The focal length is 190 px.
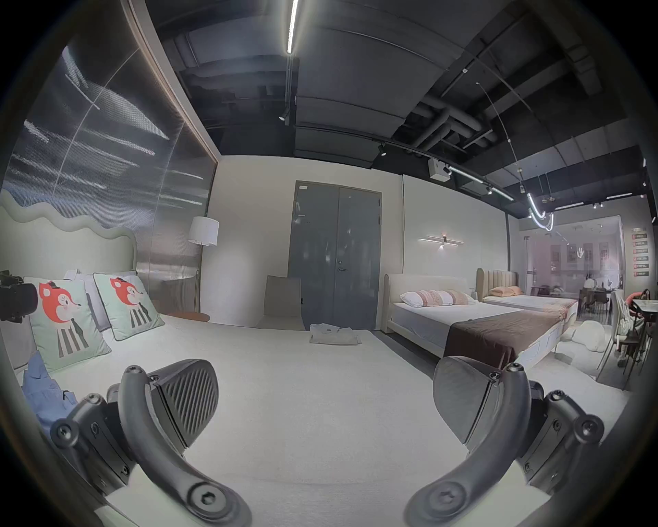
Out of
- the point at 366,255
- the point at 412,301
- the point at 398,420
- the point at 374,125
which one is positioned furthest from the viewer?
the point at 366,255

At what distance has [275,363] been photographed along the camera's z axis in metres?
0.781

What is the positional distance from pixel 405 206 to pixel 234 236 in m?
2.912

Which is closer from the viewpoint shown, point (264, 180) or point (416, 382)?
point (416, 382)

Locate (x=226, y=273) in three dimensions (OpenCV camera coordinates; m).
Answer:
(-1.536, 0.129, 2.673)

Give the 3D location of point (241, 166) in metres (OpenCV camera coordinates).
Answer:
(-1.442, -1.614, 2.762)

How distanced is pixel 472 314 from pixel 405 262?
150.3cm

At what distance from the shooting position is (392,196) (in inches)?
125.52

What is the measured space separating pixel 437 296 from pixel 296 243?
2.300 metres

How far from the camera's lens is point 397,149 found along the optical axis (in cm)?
325.1

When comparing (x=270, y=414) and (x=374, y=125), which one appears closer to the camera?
(x=270, y=414)

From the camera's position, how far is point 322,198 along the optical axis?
297.9cm

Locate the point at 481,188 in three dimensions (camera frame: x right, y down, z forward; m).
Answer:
(3.430, -1.720, 3.293)

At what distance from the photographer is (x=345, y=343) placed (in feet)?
3.527

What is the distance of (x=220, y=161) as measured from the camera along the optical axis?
2.695 metres

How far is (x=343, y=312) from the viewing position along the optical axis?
3007mm

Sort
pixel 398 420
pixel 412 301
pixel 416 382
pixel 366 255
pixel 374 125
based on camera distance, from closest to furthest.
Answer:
pixel 398 420
pixel 416 382
pixel 374 125
pixel 412 301
pixel 366 255

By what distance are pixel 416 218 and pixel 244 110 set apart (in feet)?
12.407

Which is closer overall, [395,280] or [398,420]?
[398,420]

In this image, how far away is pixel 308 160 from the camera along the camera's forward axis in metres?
2.946

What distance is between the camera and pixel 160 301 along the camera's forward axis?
5.168 feet

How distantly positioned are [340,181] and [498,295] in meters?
4.043

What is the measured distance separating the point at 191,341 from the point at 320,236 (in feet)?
7.787
